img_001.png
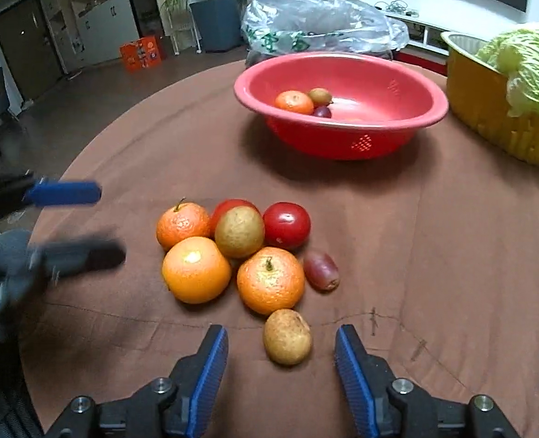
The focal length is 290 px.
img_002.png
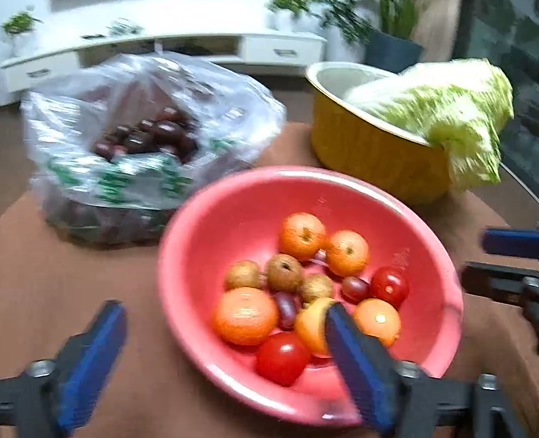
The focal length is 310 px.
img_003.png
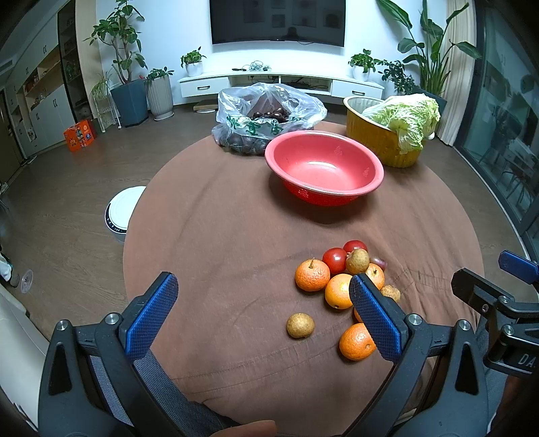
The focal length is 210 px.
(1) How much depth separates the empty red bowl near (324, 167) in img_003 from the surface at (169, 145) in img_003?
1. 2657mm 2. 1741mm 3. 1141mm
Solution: 3
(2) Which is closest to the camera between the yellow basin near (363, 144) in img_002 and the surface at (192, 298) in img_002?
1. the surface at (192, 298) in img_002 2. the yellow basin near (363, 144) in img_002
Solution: 1
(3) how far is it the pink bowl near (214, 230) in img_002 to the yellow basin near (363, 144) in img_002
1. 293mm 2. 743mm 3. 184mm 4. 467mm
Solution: 3
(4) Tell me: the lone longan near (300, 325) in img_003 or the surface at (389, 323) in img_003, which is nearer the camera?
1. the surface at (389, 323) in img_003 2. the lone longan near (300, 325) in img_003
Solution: 1
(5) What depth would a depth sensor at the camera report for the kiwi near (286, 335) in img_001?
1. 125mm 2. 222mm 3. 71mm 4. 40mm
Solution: 1
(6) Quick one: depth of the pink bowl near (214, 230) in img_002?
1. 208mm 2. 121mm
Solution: 1
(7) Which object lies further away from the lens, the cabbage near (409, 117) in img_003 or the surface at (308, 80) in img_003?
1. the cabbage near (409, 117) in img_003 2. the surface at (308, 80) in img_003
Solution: 2
